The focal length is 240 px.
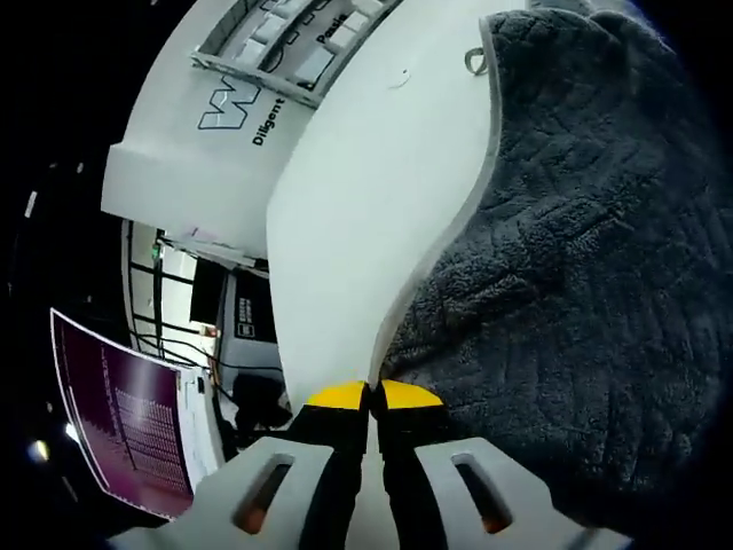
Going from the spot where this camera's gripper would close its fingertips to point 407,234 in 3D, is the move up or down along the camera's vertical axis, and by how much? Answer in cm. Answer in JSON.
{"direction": "up", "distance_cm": 8.3}

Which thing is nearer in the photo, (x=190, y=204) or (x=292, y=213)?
(x=292, y=213)

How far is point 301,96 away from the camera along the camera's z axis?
177.5 cm

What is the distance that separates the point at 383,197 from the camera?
0.766 feet

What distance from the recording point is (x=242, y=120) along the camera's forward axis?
1799mm

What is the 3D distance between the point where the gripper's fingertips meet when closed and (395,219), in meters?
0.133

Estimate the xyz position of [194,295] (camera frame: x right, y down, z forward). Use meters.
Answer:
(-2.428, 0.278, 2.691)

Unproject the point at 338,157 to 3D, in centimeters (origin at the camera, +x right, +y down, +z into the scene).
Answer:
(-5.4, -19.7, 37.2)

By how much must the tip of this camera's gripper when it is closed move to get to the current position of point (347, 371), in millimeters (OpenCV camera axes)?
(-19, 39, 87)

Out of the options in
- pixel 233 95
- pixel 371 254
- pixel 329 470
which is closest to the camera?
pixel 329 470

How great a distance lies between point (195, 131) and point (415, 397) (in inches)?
108.63

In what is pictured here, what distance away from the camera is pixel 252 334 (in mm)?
1740

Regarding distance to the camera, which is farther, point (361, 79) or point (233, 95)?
point (233, 95)

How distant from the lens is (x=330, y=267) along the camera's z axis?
0.947 ft

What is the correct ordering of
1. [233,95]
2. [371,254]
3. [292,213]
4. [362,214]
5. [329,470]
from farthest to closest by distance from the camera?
[233,95] → [292,213] → [362,214] → [371,254] → [329,470]

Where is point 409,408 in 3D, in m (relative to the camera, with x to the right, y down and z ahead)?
(0.014, 0.049, 0.079)

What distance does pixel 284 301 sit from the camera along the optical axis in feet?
1.325

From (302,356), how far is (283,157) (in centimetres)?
247.6

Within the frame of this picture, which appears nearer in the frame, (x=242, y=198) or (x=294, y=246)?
(x=294, y=246)

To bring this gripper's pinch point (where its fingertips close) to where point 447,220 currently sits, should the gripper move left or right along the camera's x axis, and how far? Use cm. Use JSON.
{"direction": "right", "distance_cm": 5.6}

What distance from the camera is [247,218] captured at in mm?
2204

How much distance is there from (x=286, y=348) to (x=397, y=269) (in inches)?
9.81

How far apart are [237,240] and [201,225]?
44.3cm

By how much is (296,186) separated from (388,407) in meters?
0.588

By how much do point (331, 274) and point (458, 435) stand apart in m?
0.239

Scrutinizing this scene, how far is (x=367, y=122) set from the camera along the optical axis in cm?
32.2

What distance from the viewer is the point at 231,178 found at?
6.389ft
